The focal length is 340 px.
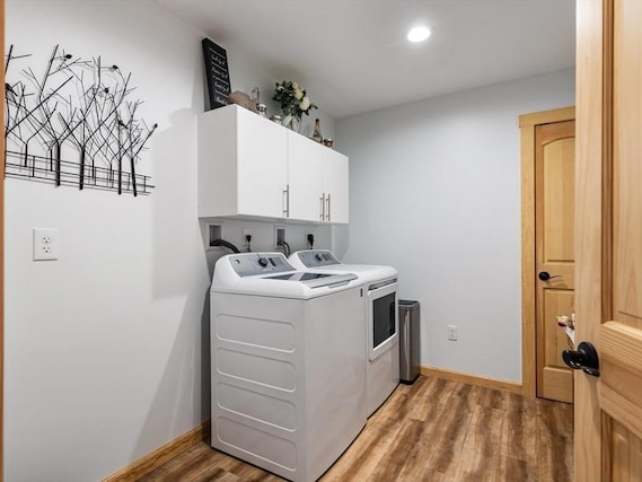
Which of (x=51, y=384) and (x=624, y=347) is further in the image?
(x=51, y=384)

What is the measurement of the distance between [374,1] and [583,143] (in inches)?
58.8

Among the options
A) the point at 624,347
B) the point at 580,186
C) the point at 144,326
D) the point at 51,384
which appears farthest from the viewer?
the point at 144,326

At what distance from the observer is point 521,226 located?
8.50ft

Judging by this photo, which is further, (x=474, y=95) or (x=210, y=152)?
(x=474, y=95)

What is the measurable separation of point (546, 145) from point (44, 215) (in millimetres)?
3099

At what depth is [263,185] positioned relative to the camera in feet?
6.63

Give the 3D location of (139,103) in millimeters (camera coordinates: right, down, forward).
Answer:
(-919, -698, 1765)

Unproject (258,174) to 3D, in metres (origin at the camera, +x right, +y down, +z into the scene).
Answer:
(-0.35, -0.38, 1.99)

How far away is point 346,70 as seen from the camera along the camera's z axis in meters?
2.52

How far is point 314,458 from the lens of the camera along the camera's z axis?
1.65 meters

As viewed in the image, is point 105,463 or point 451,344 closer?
point 105,463

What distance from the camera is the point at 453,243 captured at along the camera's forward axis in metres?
2.87

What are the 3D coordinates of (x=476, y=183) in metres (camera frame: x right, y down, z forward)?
(1.27, -0.47, 2.78)

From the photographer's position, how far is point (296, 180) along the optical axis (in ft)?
7.58

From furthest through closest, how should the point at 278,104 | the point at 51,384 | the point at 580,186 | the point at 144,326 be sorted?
the point at 278,104, the point at 144,326, the point at 51,384, the point at 580,186

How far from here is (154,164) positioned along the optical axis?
5.94ft

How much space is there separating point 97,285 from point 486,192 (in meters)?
2.68

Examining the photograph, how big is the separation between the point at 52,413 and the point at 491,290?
2.79m

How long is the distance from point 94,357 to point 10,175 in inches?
32.2

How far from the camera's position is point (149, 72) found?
181 cm

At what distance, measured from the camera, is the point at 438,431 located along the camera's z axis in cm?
211

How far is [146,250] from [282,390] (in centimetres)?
98
